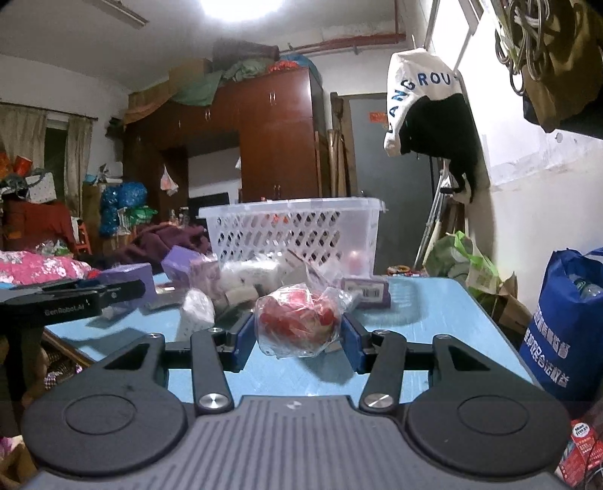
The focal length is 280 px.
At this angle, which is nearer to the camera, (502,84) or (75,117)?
(502,84)

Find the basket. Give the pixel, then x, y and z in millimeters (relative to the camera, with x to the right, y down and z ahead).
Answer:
[294,234], at (-6, -24, 372)

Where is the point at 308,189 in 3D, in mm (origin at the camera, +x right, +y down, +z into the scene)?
(87, -574, 2542)

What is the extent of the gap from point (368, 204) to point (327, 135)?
2733 mm

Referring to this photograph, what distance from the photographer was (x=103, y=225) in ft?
9.523

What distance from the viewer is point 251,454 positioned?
0.136 ft

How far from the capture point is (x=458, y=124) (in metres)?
1.107

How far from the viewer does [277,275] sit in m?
0.302

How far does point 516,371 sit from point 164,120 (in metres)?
3.757

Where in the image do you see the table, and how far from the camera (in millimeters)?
(433, 320), 265 millimeters

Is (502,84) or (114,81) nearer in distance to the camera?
(502,84)

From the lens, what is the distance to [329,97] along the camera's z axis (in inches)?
112.53

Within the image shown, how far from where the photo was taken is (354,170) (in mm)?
2723

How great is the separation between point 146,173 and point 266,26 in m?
2.366

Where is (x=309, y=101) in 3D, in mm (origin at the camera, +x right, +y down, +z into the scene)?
(105, -1442, 2411)

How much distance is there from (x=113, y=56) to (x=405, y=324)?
4315 mm

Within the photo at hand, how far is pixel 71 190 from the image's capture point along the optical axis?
277.0 cm

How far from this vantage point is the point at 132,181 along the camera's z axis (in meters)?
3.214

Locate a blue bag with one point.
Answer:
[565,328]

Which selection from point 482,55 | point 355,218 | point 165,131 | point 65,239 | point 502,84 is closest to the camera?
point 355,218
